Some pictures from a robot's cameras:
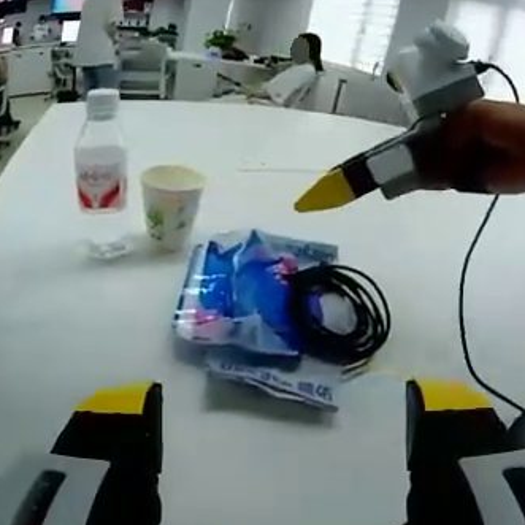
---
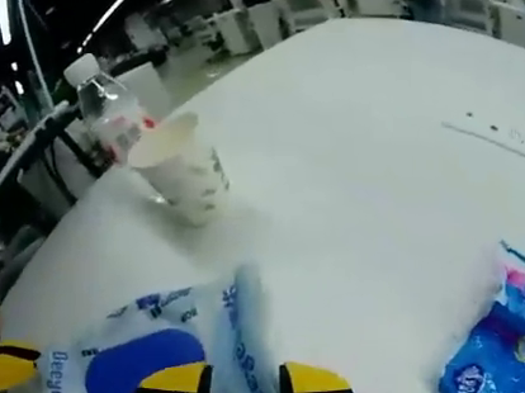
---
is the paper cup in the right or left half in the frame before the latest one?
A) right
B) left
B

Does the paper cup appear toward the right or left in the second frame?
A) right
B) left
B

